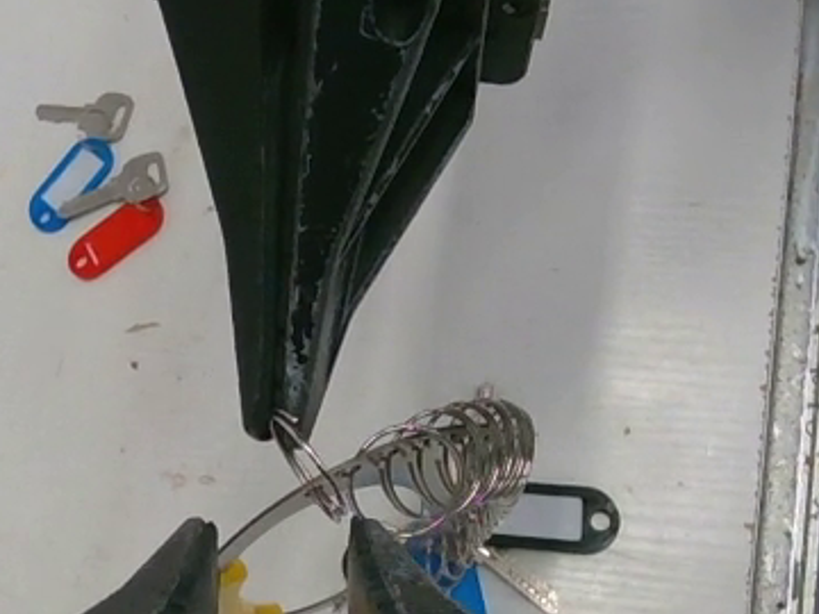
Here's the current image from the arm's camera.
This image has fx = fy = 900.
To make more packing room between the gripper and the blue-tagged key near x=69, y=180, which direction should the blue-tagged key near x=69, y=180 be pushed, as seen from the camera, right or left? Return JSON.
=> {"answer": "left"}
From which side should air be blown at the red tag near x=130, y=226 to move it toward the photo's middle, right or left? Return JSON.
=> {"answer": "left"}
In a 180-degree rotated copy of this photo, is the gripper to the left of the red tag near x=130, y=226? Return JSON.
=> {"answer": "yes"}
